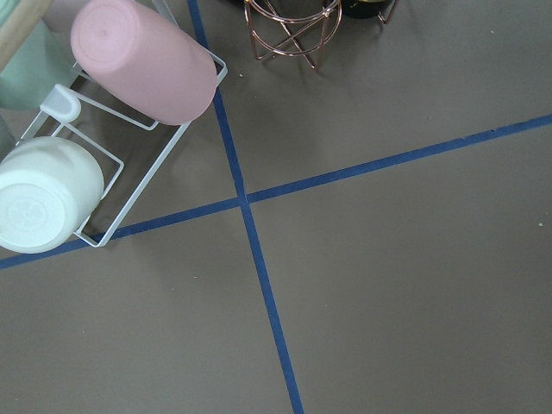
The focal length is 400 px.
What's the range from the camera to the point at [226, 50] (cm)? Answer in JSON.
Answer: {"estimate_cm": 42.0}
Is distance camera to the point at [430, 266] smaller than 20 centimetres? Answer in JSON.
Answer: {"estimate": false}
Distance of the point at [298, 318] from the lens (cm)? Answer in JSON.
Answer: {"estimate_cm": 40.7}
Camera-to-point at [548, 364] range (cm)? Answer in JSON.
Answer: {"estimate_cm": 40.1}
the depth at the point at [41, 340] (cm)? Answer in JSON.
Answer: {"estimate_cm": 40.9}
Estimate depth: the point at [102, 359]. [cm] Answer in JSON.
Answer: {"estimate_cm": 40.7}
